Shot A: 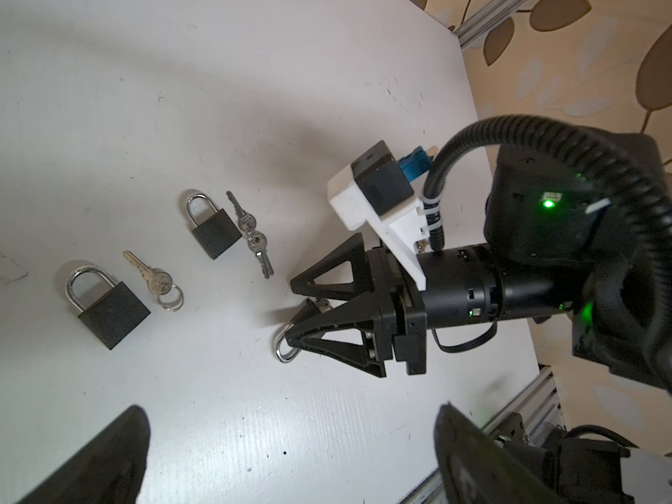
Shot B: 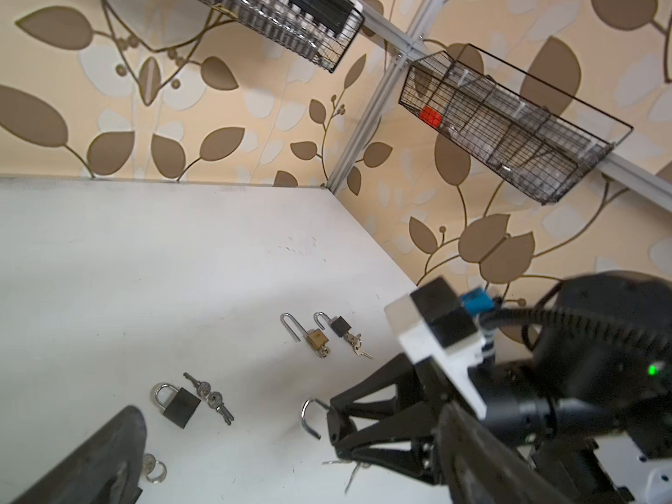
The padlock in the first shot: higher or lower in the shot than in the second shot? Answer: higher
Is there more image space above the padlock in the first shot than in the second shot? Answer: no
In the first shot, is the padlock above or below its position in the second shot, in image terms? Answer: above
